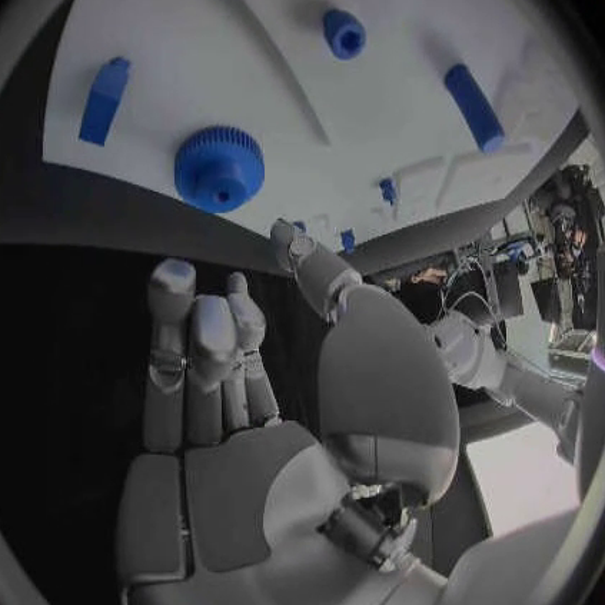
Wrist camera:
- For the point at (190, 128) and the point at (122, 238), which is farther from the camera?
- The point at (122, 238).
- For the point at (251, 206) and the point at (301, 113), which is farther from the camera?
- The point at (251, 206).
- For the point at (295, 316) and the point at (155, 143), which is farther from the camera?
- The point at (295, 316).
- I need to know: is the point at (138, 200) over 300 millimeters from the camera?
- No.
